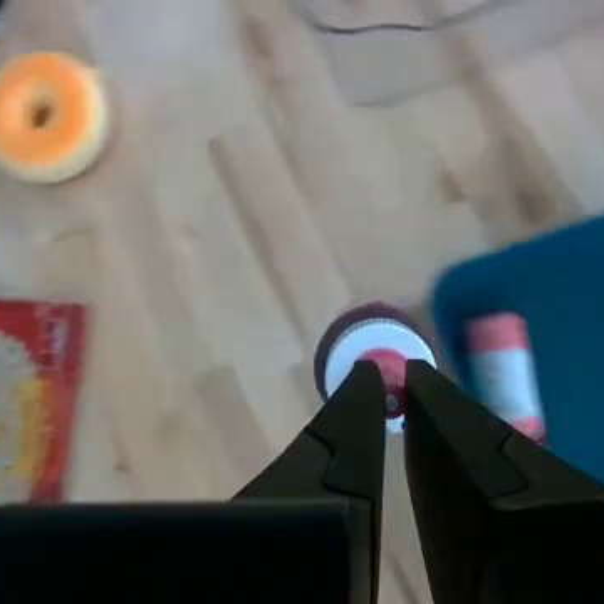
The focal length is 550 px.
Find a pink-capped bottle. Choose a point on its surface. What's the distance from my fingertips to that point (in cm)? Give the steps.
Where the fingertips would meet: at (405, 391), depth ≈ 10.9 cm
Pink-capped bottle: at (497, 334), depth ≈ 28.8 cm
Ahead = object depth - fingertip depth = 28.8 - 10.9 = 17.9 cm
Right of the fingertips ≈ 6.6 cm
Down from the fingertips ≈ 0.1 cm
Total distance = sqrt(ahead^2 + right^2 + down^2) = sqrt(17.9^2 + 6.6^2 + 0.1^2) = 19.1 cm
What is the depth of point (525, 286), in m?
0.323
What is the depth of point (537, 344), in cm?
32.1
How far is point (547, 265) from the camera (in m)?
0.323
